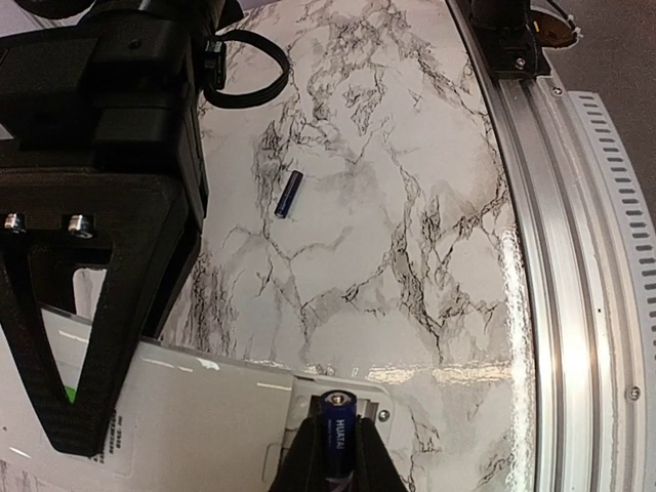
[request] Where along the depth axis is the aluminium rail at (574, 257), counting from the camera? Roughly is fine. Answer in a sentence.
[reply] The camera is 22 centimetres from the aluminium rail at (574, 257).
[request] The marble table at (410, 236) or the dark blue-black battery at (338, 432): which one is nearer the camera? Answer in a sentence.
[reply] The dark blue-black battery is closer.
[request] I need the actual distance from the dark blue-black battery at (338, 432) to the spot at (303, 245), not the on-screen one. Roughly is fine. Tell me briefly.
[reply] Looks like 20 centimetres.
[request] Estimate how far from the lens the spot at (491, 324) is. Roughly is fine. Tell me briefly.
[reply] Looks like 22 centimetres.
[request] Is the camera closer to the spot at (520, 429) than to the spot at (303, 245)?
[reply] yes
